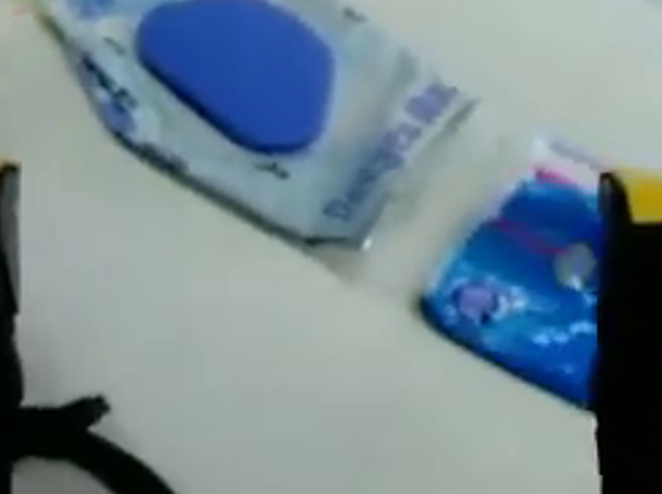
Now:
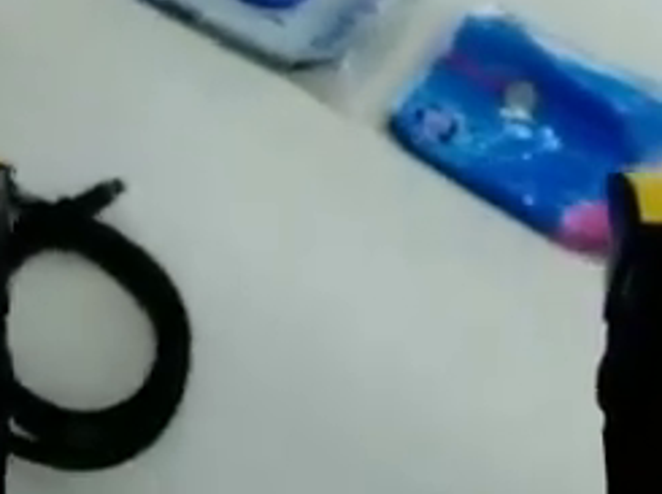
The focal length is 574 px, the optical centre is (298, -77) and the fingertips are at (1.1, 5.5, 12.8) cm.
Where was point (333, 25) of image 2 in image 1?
[351, 183]
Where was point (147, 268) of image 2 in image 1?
[147, 483]
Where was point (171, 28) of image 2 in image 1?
[156, 181]
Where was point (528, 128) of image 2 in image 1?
[580, 299]
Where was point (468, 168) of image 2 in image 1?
[513, 353]
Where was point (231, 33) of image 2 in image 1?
[224, 192]
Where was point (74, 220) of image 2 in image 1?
[62, 430]
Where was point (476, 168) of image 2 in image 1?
[523, 353]
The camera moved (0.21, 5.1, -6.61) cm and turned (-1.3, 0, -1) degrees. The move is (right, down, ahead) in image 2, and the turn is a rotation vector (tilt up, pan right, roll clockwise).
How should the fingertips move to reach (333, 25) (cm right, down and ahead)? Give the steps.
Same point in image 1: (351, 183)
Lens distortion: too large to triangulate
Depth: about 28.5 cm
Right of the camera = (x - centre x) * depth / focal length = (333 - 298) * 28.5 / 574 = 1.7 cm
Down from the camera = (y - centre y) * depth / focal length = (25 - (-77)) * 28.5 / 574 = 5.1 cm
Offset = (right, down, depth) - fingertips = (1.7, 5.1, 28.5) - (1.1, 5.5, 12.8) = (0.6, -0.4, 15.7) cm
Between the fingers? no
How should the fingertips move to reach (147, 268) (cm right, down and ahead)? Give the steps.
Same point in image 1: (147, 483)
Lens distortion: too large to triangulate
Depth: about 18.7 cm
Right of the camera: about -5.8 cm
Down from the camera: about 13.4 cm
Offset = (right, down, depth) - fingertips = (-5.8, 13.4, 18.7) - (1.1, 5.5, 12.8) = (-6.9, 7.9, 5.9) cm
Between the fingers? no
